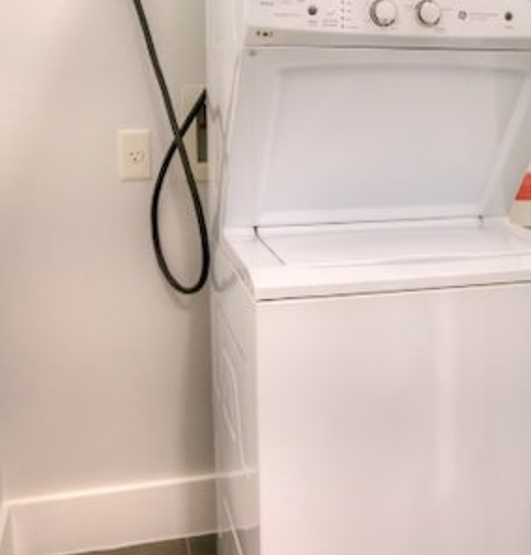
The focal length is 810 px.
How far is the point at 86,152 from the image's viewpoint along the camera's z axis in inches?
76.3

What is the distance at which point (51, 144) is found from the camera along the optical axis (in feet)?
6.29

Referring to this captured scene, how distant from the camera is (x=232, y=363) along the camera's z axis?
160 cm

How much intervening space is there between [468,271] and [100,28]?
1058 millimetres

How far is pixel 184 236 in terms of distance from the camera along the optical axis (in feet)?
6.60

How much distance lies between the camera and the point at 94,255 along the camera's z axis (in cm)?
199

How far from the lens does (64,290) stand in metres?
2.00

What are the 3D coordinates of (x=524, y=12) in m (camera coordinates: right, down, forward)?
(0.46, -0.47, 1.37)

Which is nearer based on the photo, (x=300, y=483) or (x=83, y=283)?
(x=300, y=483)

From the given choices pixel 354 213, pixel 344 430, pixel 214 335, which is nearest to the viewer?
pixel 344 430

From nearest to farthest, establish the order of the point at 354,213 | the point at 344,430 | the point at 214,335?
the point at 344,430 < the point at 354,213 < the point at 214,335

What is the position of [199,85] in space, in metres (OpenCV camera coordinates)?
(-0.16, -0.46, 1.93)

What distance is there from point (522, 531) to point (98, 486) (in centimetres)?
107

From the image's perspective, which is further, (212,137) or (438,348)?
(212,137)

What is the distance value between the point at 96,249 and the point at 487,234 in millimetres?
927

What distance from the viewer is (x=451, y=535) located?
144 centimetres

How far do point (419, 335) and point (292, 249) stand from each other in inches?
11.4

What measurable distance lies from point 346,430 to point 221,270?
1.57ft

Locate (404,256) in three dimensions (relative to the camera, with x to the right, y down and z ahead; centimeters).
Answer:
(24, -4, 141)

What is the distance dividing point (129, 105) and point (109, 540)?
1.06m

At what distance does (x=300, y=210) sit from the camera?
5.33ft

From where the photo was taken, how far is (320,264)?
1.38 m

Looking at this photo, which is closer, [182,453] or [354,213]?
[354,213]
